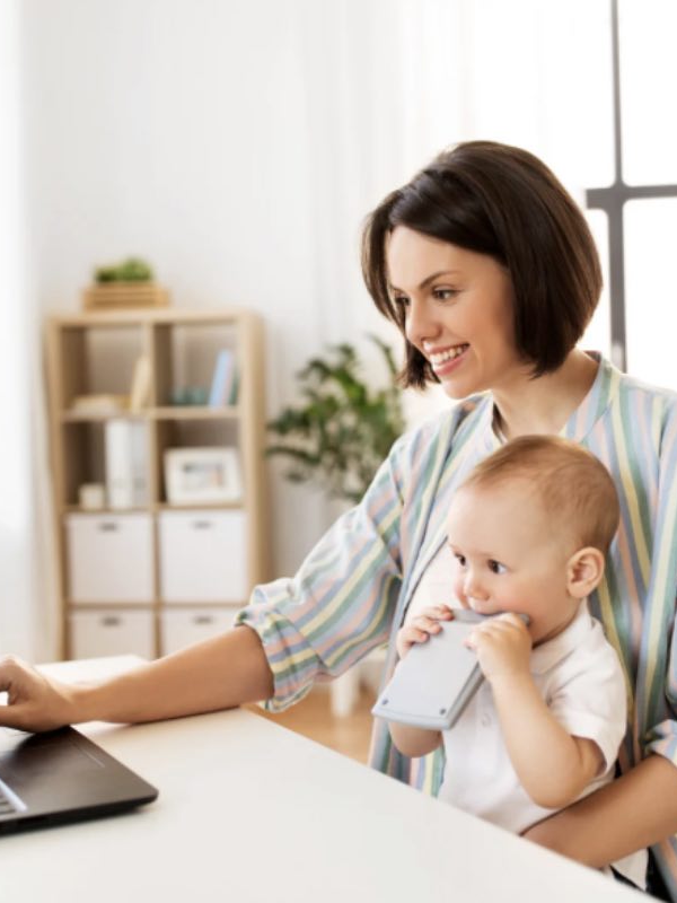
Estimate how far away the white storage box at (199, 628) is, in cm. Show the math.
Edge pixels: (159, 626), (234, 625)
Real size: about 27.3 cm
Size in the image = sqrt((234 - 159)^2 + (626 - 625)^2) = 75 px
Focal length: about 1320 px
Distance from the camera = focal length * real size / size in the image = 1320 * 27.3 / 75 = 480.5 cm
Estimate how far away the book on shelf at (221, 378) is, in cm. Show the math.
Edge pixels: (229, 348), (216, 408)
Real size: about 22.2 cm
Size in the image = sqrt((229 - 216)^2 + (408 - 348)^2) = 61 px
Distance from the camera = focal length * real size / size in the image = 1320 * 22.2 / 61 = 480.4 cm
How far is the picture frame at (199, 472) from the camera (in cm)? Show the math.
Edge pixels: (163, 476), (242, 476)
Real size: about 28.7 cm
Size in the image = 242 - 163 = 79 px
Distance from the camera = focal length * real size / size in the image = 1320 * 28.7 / 79 = 479.5 cm
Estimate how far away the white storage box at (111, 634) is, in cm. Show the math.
Edge pixels: (68, 634), (155, 634)
Real size: about 31.8 cm
Size in the image = 155 - 68 = 87 px
Distance from the camera = focal length * real size / size in the image = 1320 * 31.8 / 87 = 482.5 cm
